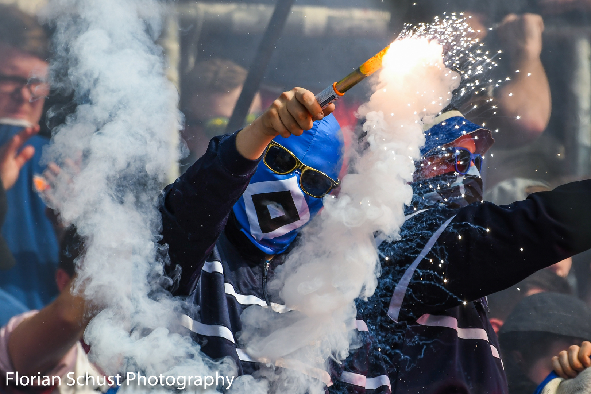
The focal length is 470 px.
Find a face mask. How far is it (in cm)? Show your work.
Pixel: (284, 192)
Opposite edges: (251, 242), (336, 121)
Apparent size = √((336 - 251)² + (242 - 121)²) = 148 px
Real size ≈ 27.3 cm
Distance from the camera = focal length · real size / apparent size = 470 · 27.3 / 148 = 86.7 cm
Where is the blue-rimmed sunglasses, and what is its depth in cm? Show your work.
Pixel: (458, 158)
Opposite edges: (427, 153), (482, 163)
Apparent size = √((482 - 427)² + (163 - 153)²) = 56 px
Real size ≈ 10.9 cm
Distance from the camera = focal length · real size / apparent size = 470 · 10.9 / 56 = 91.5 cm
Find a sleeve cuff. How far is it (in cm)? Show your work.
Pixel: (235, 157)
Opposite edges: (220, 141), (249, 173)
Apparent size = √((249 - 220)² + (173 - 141)²) = 43 px
Real size ≈ 6.5 cm
Distance from the camera = focal length · real size / apparent size = 470 · 6.5 / 43 = 71.0 cm
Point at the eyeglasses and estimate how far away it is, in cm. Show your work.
Pixel: (293, 163)
Opposite edges: (266, 150), (329, 190)
Apparent size = √((329 - 266)² + (190 - 150)²) = 75 px
Real size ≈ 13.9 cm
Distance from the camera = focal length · real size / apparent size = 470 · 13.9 / 75 = 87.1 cm
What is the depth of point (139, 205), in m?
0.810
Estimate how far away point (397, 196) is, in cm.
77.2
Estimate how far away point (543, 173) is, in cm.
114.0
